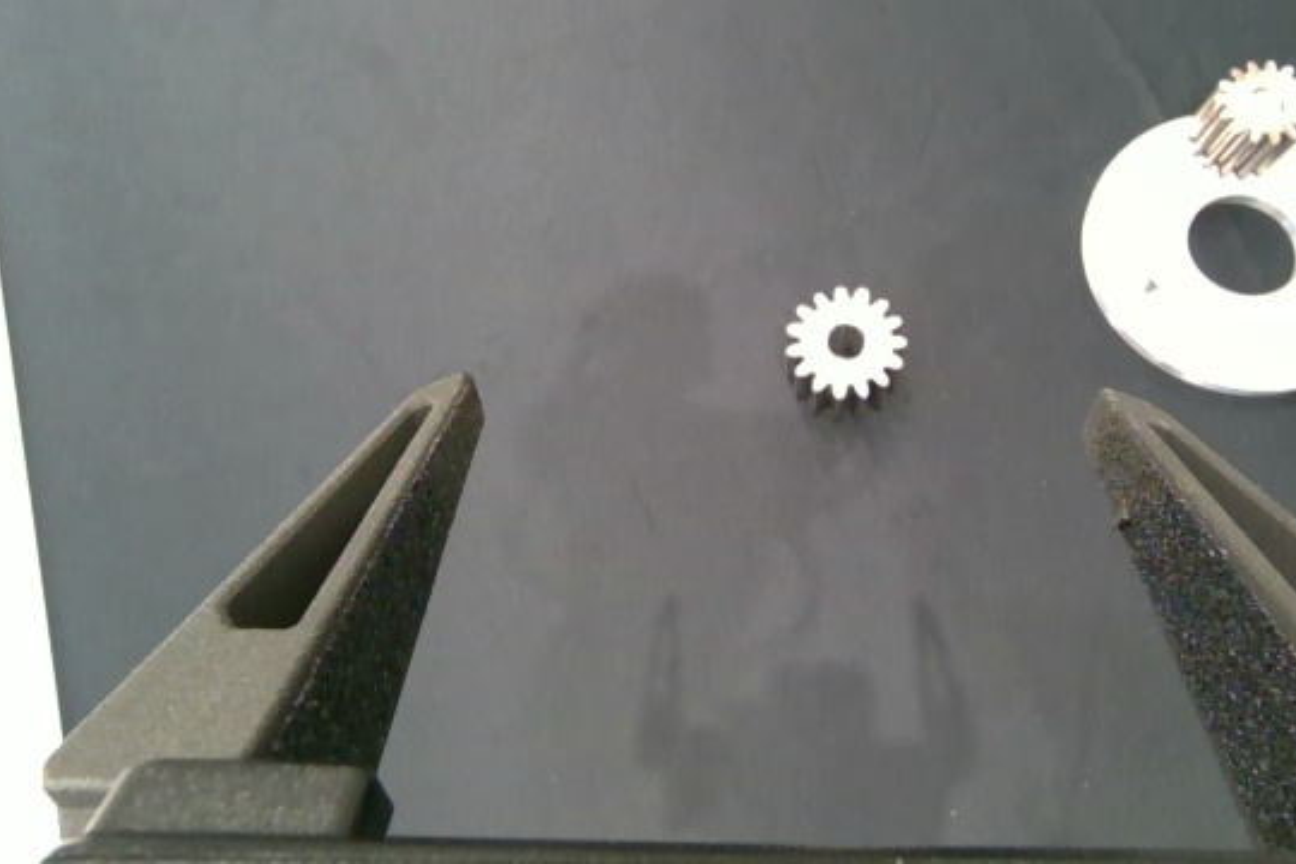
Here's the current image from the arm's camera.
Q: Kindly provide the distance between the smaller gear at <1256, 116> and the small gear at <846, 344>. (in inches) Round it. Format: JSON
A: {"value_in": 8}
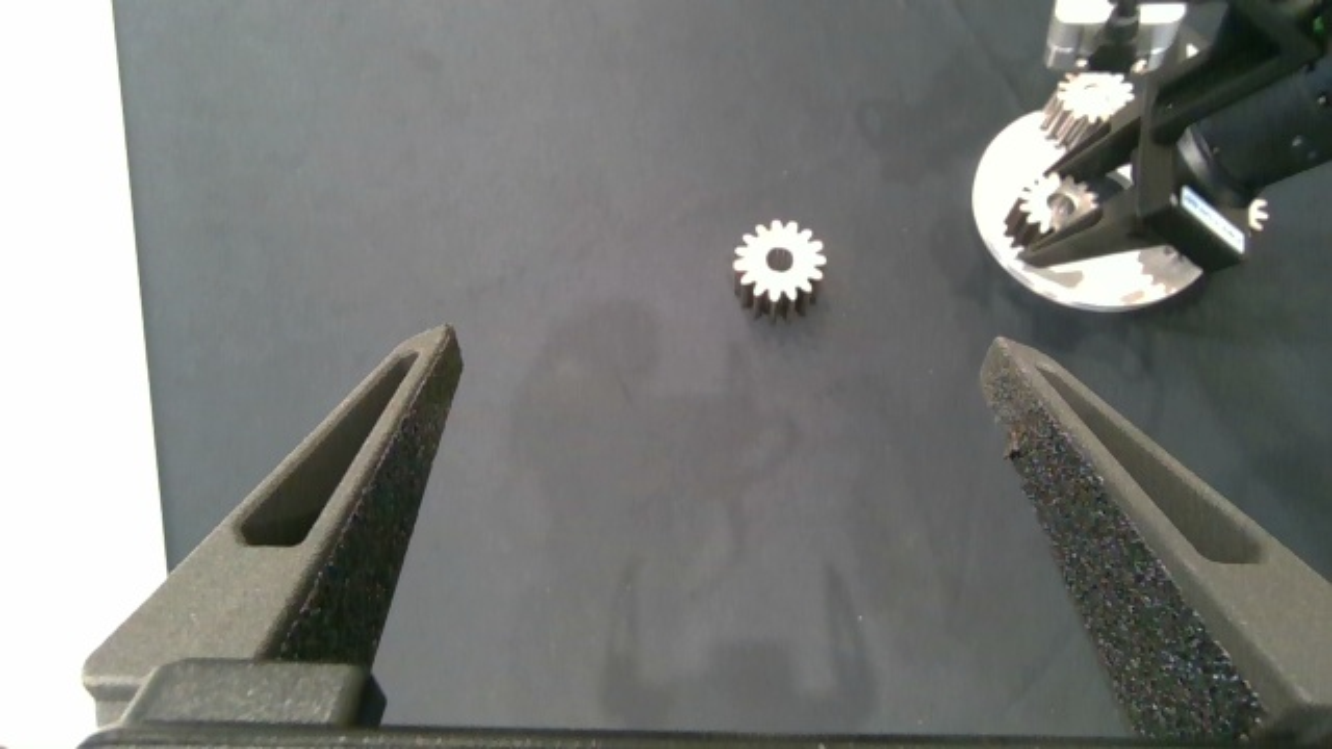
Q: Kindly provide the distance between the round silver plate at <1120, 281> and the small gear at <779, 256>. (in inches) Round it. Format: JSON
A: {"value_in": 8}
